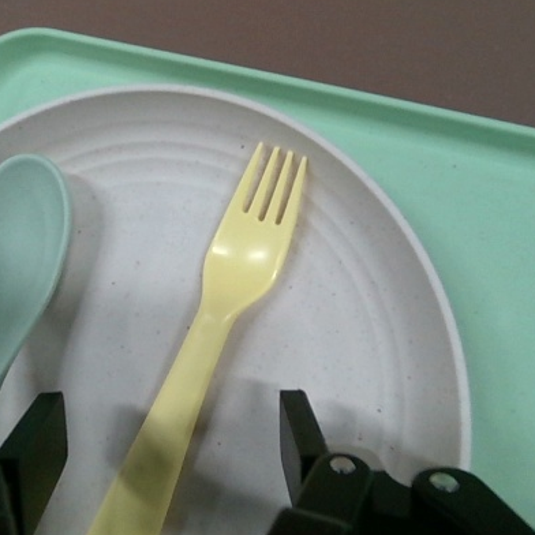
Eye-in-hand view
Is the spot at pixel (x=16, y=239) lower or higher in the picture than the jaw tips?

The spot at pixel (x=16, y=239) is higher in the picture.

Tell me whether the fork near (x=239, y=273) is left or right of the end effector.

I'd say right.

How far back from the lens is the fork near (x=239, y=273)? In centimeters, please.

The fork near (x=239, y=273) sits about 17.1 cm away.

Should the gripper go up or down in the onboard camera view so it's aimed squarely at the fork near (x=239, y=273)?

Should be up.

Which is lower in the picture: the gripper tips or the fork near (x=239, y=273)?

The gripper tips are lower in the picture.

